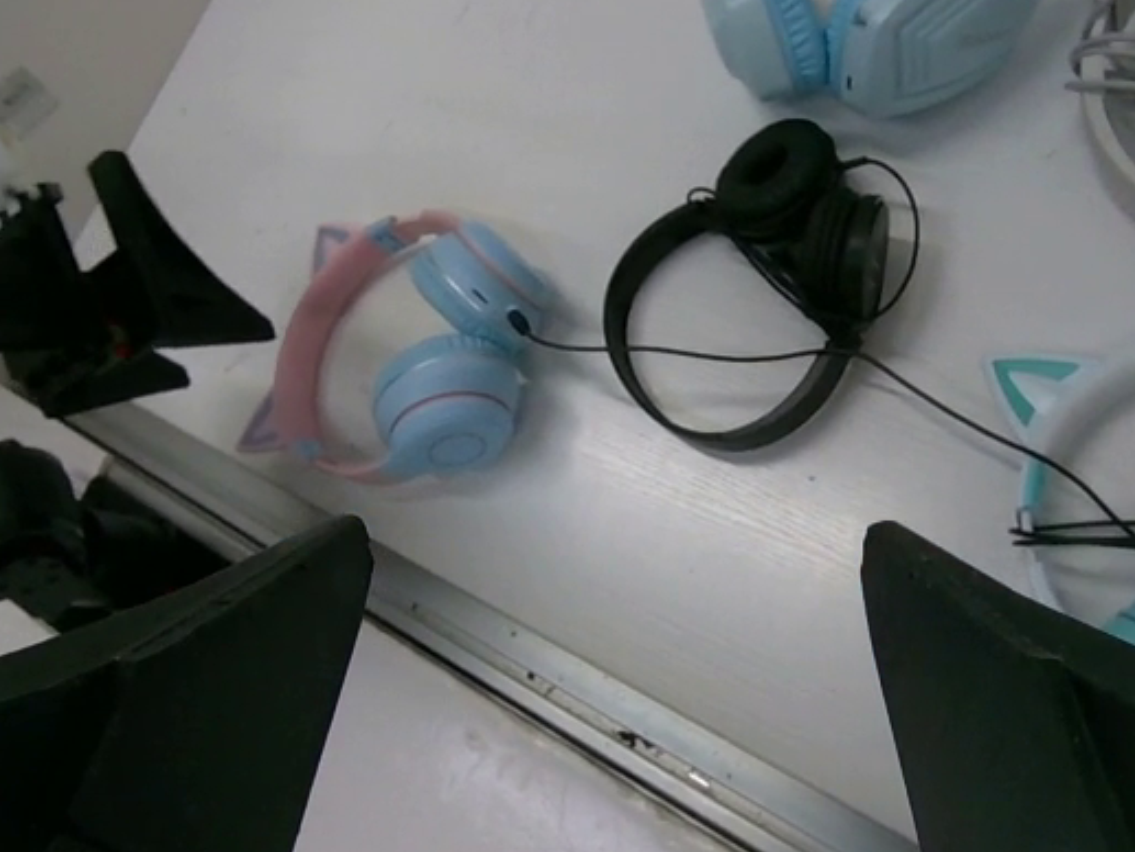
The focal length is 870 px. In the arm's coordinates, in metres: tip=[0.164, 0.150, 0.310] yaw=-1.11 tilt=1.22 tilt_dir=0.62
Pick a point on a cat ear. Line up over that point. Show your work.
Cat ear: pixel (1028, 383)
Where the gripper would land: (882, 649)
Error right in the image ~ 0.078 m
Error up in the image ~ 0.116 m
Image right, in the arm's axes = (cos(yaw), sin(yaw)) = (cos(-1.11), sin(-1.11)) = (0.445, -0.896)
Image up, in the arm's axes = (-sin(yaw), cos(yaw)) = (0.896, 0.445)
Move = error right * image right + error up * image up = 0.078 * (0.445, -0.896) + 0.116 * (0.896, 0.445) = (0.139, -0.018) m
New position = tip + move = (0.164, 0.150) + (0.139, -0.018) = (0.303, 0.132) m
Distance to move = sqrt(0.139**2 + (-0.018)**2) = 0.140 m
Lined up already (within 0.02 m)? 0.140 >= 0.02, so no
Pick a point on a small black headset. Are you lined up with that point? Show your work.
Small black headset: pixel (813, 236)
Where the gripper would land: (882, 649)
Error right in the image ~ -0.008 m
Error up in the image ~ 0.188 m
Image right, in the arm's axes = (cos(yaw), sin(yaw)) = (cos(-1.11), sin(-1.11)) = (0.445, -0.896)
Image up, in the arm's axes = (-sin(yaw), cos(yaw)) = (0.896, 0.445)
Move = error right * image right + error up * image up = -0.008 * (0.445, -0.896) + 0.188 * (0.896, 0.445) = (0.165, 0.091) m
New position = tip + move = (0.164, 0.150) + (0.165, 0.091) = (0.329, 0.241) m
Distance to move = sqrt(0.165**2 + 0.091**2) = 0.188 m
Lined up (within 0.02 m)? 0.188 >= 0.02, so no
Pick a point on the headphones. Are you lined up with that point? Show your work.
Headphones: pixel (446, 394)
Where the gripper would land: (882, 649)
Error right in the image ~ -0.208 m
Error up in the image ~ 0.132 m
Image right, in the arm's axes = (cos(yaw), sin(yaw)) = (cos(-1.11), sin(-1.11)) = (0.445, -0.896)
Image up, in the arm's axes = (-sin(yaw), cos(yaw)) = (0.896, 0.445)
Move = error right * image right + error up * image up = -0.208 * (0.445, -0.896) + 0.132 * (0.896, 0.445) = (0.026, 0.245) m
New position = tip + move = (0.164, 0.150) + (0.026, 0.245) = (0.190, 0.395) m
Distance to move = sqrt(0.026**2 + 0.245**2) = 0.246 m
Lined up (within 0.02 m)? 0.246 >= 0.02, so no
